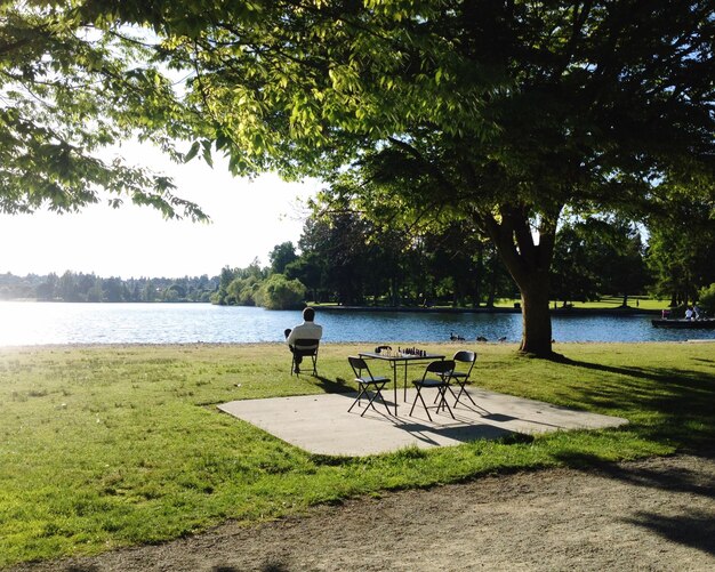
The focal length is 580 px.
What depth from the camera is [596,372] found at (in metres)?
14.5

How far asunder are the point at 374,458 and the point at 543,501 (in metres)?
1.94

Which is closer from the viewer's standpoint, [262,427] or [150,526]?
[150,526]

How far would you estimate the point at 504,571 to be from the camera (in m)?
3.81

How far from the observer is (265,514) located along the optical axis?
15.9 ft

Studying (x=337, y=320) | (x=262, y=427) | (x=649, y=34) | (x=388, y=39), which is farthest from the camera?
(x=337, y=320)

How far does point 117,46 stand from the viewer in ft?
32.4

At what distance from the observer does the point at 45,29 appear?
6.49 meters

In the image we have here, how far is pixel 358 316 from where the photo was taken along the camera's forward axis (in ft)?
224

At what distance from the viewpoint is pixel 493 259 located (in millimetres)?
79125

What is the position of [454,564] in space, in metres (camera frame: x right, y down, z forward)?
(0.65, 1.87, 3.93)

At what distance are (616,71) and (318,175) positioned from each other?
8592 millimetres

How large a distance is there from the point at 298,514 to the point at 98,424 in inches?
172

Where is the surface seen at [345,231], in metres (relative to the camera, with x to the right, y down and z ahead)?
(-0.38, -1.76, 18.73)

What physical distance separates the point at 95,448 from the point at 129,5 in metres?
4.79

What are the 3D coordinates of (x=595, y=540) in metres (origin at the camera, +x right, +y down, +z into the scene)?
(1.75, 1.88, 4.30)

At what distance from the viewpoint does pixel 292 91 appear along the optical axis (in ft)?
22.1

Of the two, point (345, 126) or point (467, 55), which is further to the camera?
point (467, 55)

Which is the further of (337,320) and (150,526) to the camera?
(337,320)

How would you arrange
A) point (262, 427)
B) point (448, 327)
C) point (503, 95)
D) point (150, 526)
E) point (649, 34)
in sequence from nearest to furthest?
1. point (150, 526)
2. point (262, 427)
3. point (503, 95)
4. point (649, 34)
5. point (448, 327)

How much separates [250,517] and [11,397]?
23.5 feet

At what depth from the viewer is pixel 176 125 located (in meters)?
9.47

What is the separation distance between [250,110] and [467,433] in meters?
4.94
